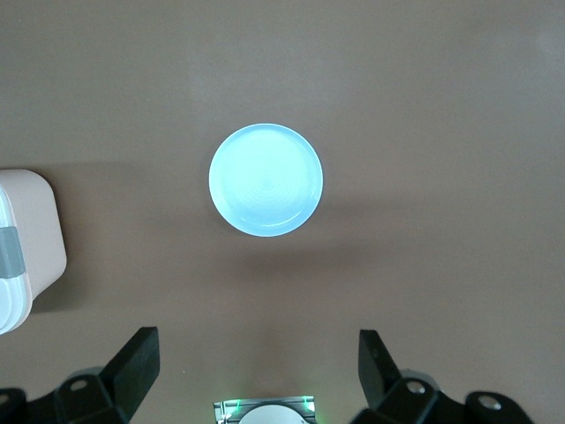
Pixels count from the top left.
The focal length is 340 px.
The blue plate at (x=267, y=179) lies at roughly 22 inches from the camera.
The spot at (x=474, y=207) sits 23 inches from the camera.
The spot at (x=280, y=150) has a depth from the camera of 22 inches.
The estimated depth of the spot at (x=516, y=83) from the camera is 22 inches.
